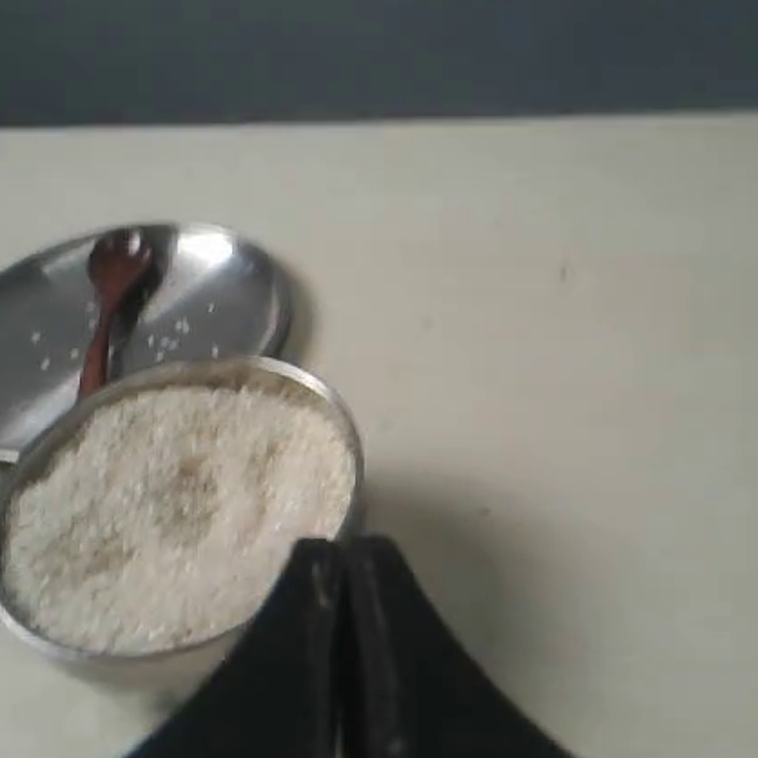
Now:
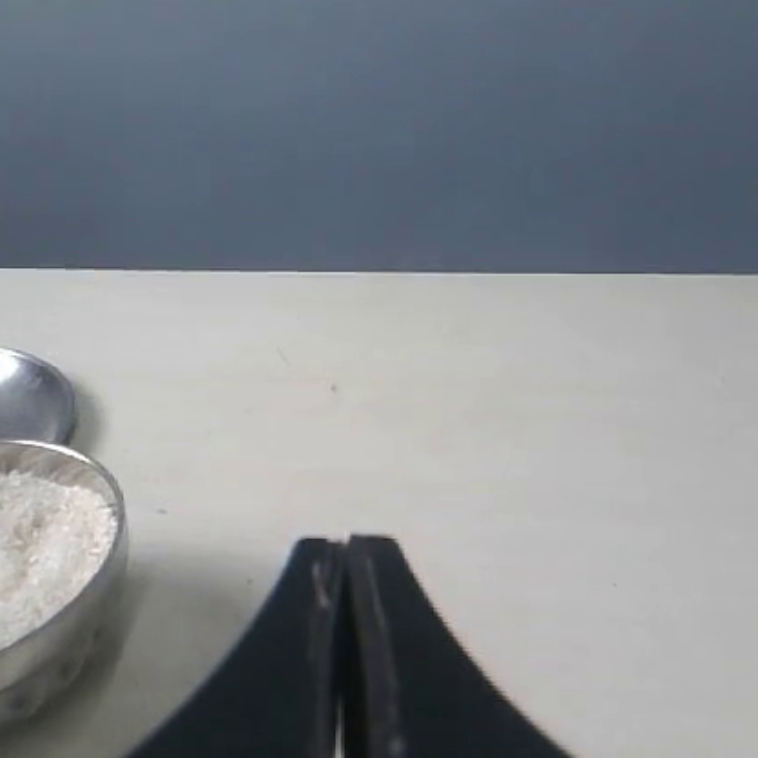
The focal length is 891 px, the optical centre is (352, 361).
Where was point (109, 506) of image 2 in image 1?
[342, 438]
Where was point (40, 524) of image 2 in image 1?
[275, 452]
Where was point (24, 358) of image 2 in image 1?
[236, 239]
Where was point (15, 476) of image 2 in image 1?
[245, 393]
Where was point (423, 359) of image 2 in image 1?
[672, 234]
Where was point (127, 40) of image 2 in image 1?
out of view
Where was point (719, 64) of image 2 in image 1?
out of view
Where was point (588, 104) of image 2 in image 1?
out of view
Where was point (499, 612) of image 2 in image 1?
out of view
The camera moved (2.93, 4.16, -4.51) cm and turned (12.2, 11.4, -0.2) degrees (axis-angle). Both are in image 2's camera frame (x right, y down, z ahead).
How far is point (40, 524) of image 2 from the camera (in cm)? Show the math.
In image 1: (275, 452)
Lens distortion: small
With the camera's turn undone = (275, 452) rotated by (-12.2, -11.4, 0.2) degrees = (81, 659)
Disparity in y = 659 − 524 = 135 px
Pixels from centre = 659 − 361 = 298 px
Depth = (focal length × move down − pixels from centre × move ahead) / disparity = (891 × 4.16 − 298 × (-4.51)) / 135 = (3706.56 − (-1343.98)) / 135 = 5050.54 / 135 = 37.4 cm
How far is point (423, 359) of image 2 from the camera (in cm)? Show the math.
In image 1: (672, 234)
Lens distortion: small
With the camera's turn undone = (672, 234) rotated by (-12.2, -11.4, 0.2) degrees = (481, 428)
Disparity in y = 428 − 359 = 69 px
Pixels from centre = 428 − 361 = 67 px
Depth = (focal length × move down − pixels from centre × move ahead) / disparity = (891 × 4.16 − 67 × (-4.51)) / 69 = (3706.56 − (-302.17)) / 69 = 4008.73 / 69 = 58.1 cm
